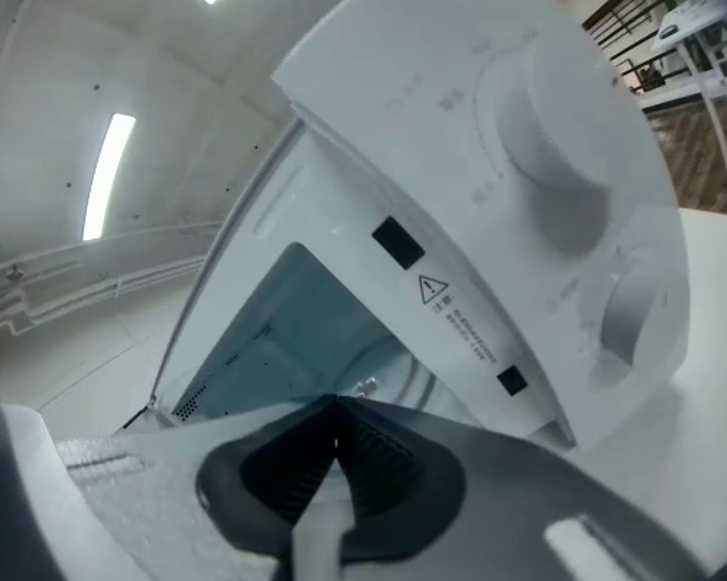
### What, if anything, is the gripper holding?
Nothing visible

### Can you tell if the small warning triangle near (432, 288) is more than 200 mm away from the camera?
No

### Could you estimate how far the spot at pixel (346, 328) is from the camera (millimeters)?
379 mm

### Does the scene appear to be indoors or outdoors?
The scene is indoors, in a room with a ceiling light overhead.

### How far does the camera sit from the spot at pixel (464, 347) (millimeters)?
103 mm

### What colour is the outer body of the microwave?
The microwave's outer body is white.

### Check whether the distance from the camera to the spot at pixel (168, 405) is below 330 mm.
Yes

